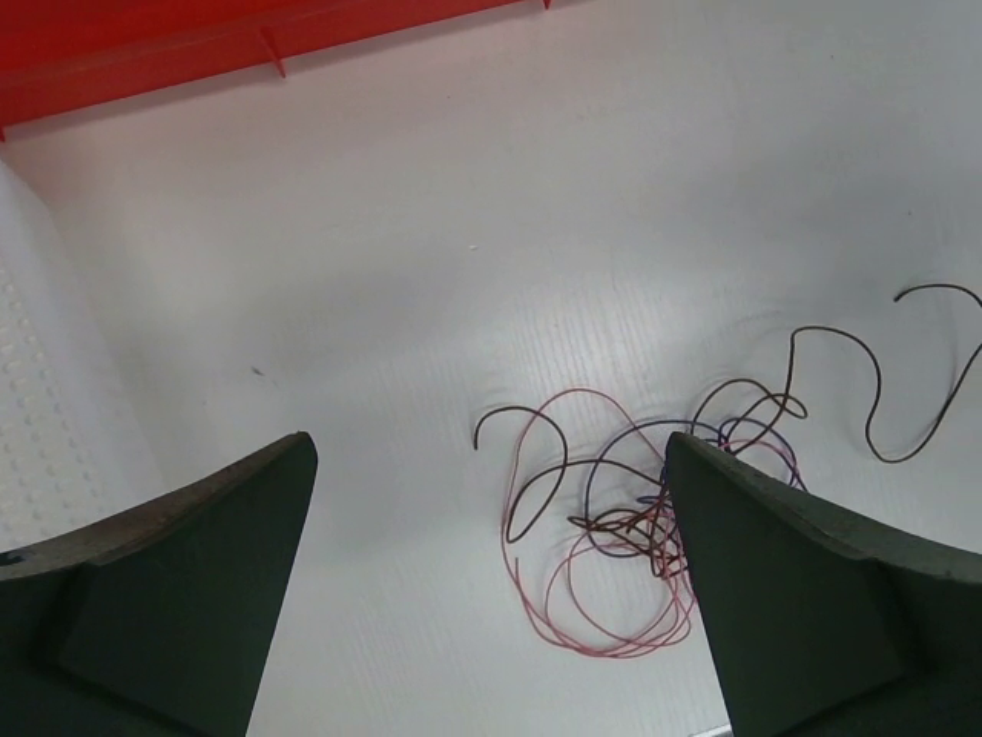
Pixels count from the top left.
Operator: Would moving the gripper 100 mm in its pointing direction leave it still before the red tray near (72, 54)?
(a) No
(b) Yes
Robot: (b) Yes
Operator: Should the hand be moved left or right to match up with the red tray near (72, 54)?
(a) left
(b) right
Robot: (a) left
